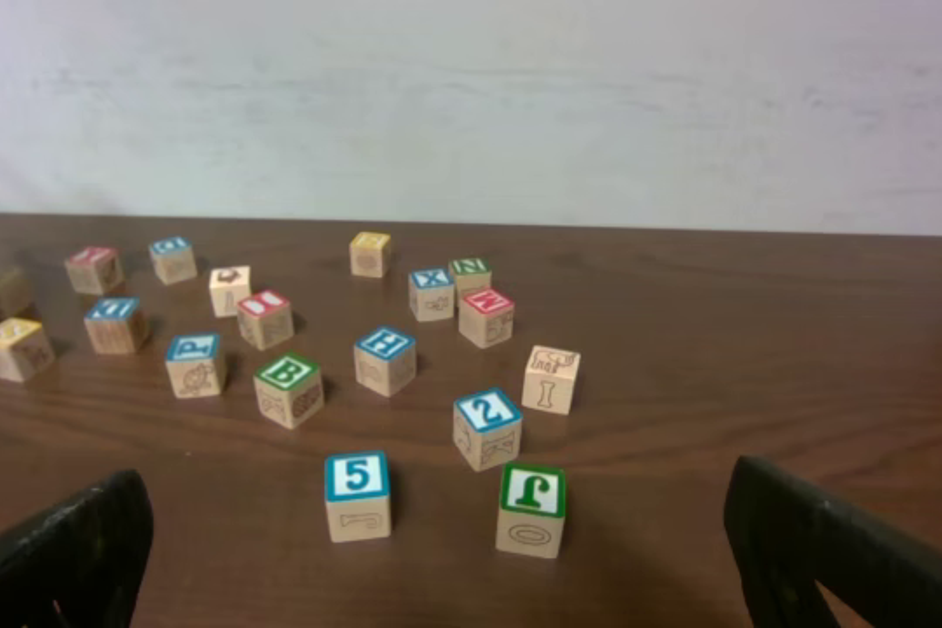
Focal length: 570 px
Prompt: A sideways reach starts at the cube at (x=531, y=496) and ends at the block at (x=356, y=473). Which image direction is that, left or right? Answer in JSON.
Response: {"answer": "left"}

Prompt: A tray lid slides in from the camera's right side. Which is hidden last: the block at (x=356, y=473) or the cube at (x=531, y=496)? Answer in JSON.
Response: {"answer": "the block"}

